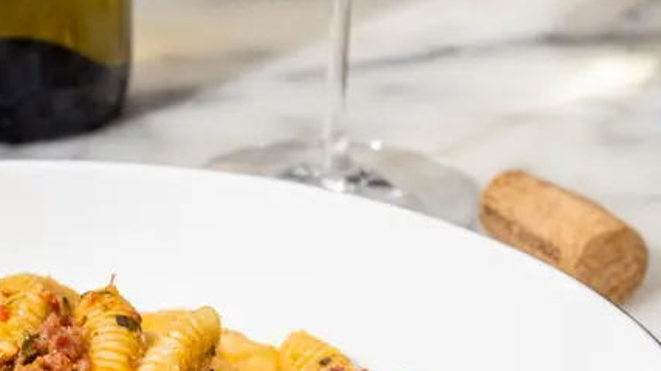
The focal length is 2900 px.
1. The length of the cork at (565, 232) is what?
approx. 4.5 cm
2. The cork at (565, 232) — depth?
approx. 70.1 cm
